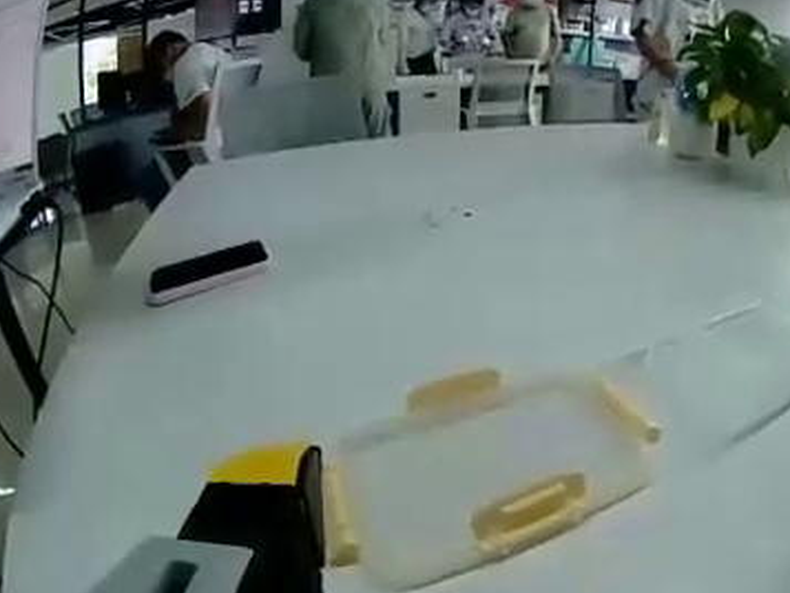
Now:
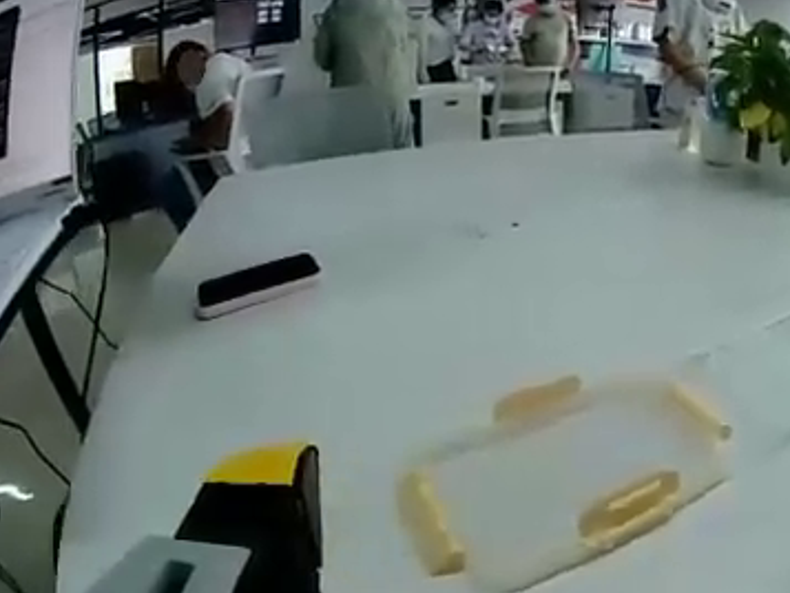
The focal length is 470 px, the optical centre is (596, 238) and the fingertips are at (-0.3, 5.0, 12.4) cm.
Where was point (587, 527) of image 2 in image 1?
[482, 530]
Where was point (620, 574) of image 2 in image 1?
[530, 577]
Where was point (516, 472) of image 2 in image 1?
[426, 466]
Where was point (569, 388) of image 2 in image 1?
[487, 382]
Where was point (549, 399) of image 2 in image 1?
[466, 392]
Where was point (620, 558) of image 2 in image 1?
[526, 562]
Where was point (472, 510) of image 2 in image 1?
[379, 502]
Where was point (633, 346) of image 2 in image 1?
[568, 340]
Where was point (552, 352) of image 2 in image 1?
[490, 344]
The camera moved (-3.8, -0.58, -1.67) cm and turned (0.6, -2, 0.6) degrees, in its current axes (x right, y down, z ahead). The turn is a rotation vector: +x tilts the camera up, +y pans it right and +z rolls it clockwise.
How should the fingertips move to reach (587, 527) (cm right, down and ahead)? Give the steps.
In image 1: (482, 530)
Lens distortion: too large to triangulate
Depth ≈ 19.5 cm
Right of the camera ≈ -0.4 cm
Down from the camera ≈ 13.9 cm
From the fingertips = (right, down, depth) - fingertips = (-0.4, 13.9, 19.5) - (-0.3, 5.0, 12.4) = (-0.1, 8.9, 7.1) cm
Between the fingers? no
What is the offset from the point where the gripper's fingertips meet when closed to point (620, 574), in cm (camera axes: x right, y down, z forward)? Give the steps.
In image 1: (530, 577)
Lens distortion: too large to triangulate
Depth ≈ 18.9 cm
Right of the camera ≈ 1.2 cm
Down from the camera ≈ 16.7 cm
From the fingertips = (right, down, depth) - fingertips = (1.2, 16.7, 18.9) - (-0.3, 5.0, 12.4) = (1.5, 11.7, 6.5) cm
Between the fingers? no
